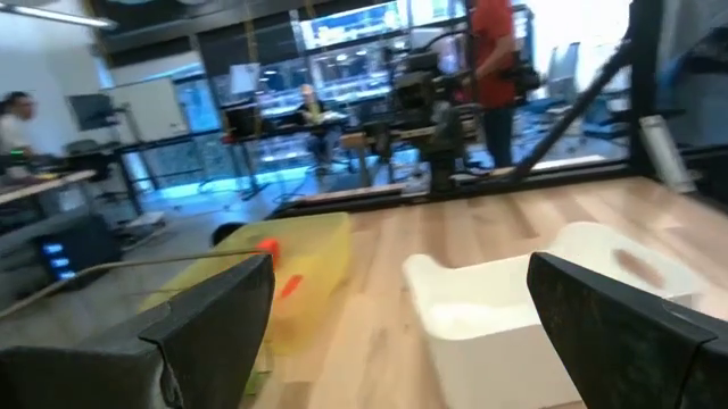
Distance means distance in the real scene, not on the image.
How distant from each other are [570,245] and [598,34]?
171.56 inches

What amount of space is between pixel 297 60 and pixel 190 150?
173.3 centimetres

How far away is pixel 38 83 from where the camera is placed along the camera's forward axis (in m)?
3.88

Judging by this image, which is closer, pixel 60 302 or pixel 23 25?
pixel 60 302

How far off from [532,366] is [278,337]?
0.24 meters

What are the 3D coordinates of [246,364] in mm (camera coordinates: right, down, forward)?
(-29, 38, 88)

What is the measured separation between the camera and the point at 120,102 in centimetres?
390.8

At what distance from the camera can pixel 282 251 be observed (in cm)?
63.5

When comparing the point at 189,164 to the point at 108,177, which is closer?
the point at 108,177

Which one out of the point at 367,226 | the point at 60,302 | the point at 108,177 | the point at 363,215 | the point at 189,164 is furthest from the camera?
the point at 189,164

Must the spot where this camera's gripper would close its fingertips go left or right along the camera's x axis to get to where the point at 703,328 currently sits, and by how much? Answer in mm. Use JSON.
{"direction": "right", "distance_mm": 47}

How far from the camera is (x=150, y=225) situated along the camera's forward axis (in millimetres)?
3880

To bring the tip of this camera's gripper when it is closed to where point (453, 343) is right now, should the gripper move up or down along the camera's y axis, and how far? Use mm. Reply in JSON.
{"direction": "down", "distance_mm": 73}

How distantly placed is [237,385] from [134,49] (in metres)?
5.42

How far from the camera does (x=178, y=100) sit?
433.5 cm

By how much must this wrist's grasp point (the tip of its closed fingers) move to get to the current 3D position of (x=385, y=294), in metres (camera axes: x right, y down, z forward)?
(0.012, 0.090, 0.355)

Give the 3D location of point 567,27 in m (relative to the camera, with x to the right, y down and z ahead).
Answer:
(2.053, -1.859, 3.751)

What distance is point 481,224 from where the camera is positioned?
0.61m

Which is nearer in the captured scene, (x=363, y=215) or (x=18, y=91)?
(x=363, y=215)

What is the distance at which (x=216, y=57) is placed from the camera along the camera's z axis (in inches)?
168.65

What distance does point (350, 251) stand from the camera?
610 mm

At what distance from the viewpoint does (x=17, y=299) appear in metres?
2.97

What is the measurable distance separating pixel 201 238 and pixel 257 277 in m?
3.84

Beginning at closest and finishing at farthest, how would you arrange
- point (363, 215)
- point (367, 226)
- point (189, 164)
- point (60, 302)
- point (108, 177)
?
point (367, 226) → point (363, 215) → point (60, 302) → point (108, 177) → point (189, 164)

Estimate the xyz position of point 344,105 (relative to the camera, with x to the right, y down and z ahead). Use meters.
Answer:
(-0.274, -1.214, 4.326)

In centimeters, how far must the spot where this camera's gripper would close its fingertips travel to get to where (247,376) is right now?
5.0

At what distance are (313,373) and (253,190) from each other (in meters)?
4.55
